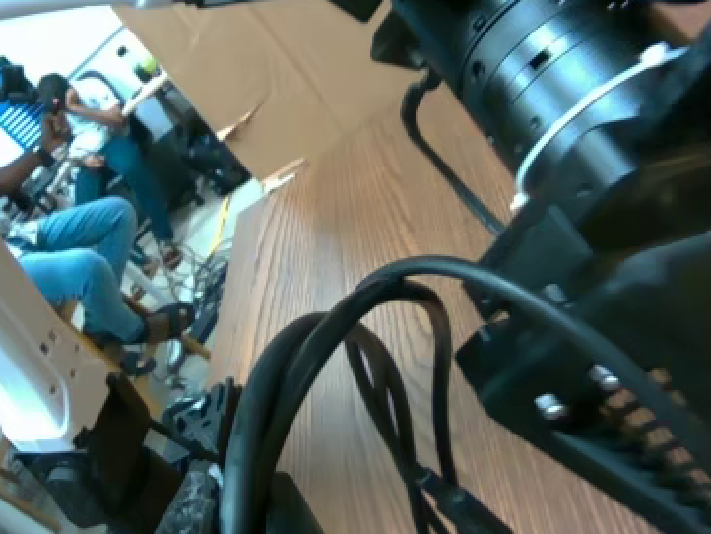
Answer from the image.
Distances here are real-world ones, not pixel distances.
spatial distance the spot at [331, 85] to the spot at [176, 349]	1.63 metres
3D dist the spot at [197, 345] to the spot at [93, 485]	1.84 metres
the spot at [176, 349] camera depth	2.28 metres
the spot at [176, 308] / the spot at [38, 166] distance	0.97 metres
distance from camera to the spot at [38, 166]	2.57 metres
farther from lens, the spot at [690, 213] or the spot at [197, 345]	the spot at [197, 345]
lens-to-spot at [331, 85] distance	0.88 metres
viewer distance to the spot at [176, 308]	2.25 metres
